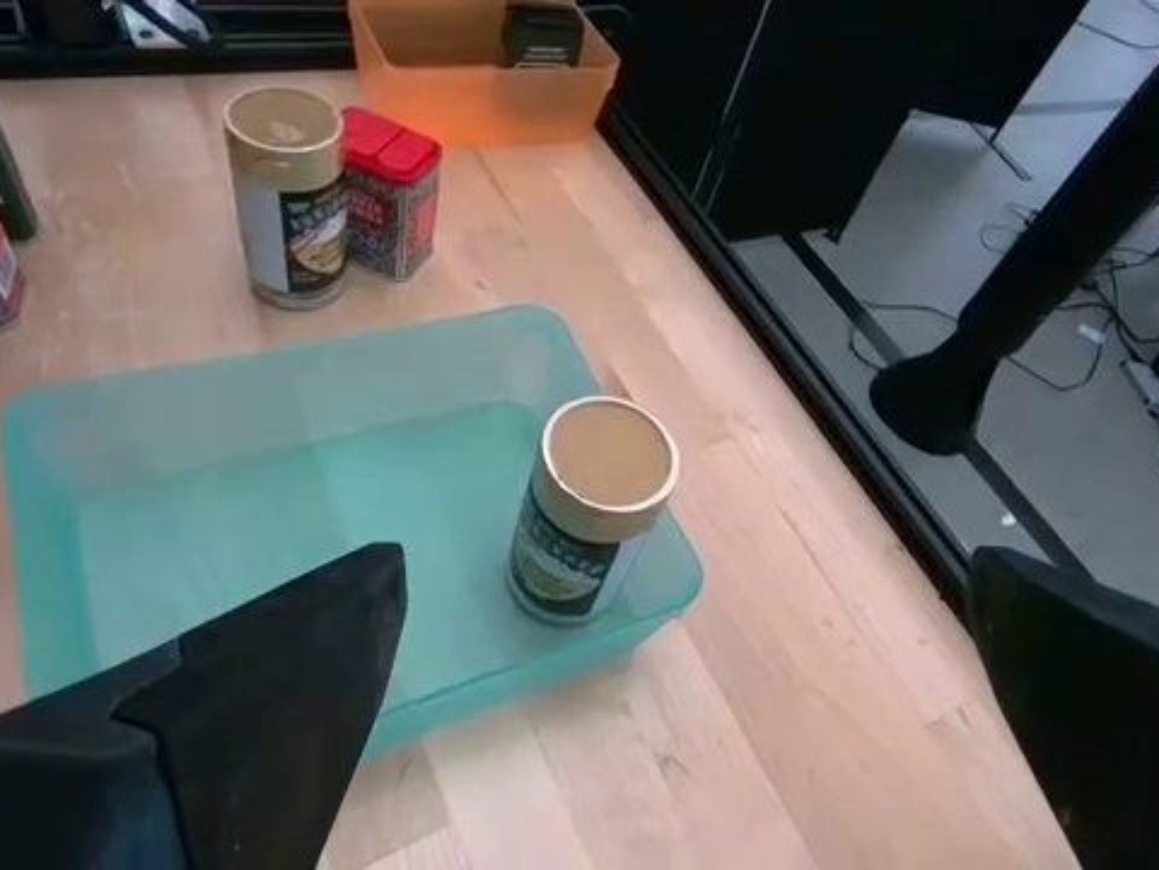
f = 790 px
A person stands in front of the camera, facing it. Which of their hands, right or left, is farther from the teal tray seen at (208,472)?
Left

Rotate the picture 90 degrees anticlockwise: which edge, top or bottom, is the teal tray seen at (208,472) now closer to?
Bottom

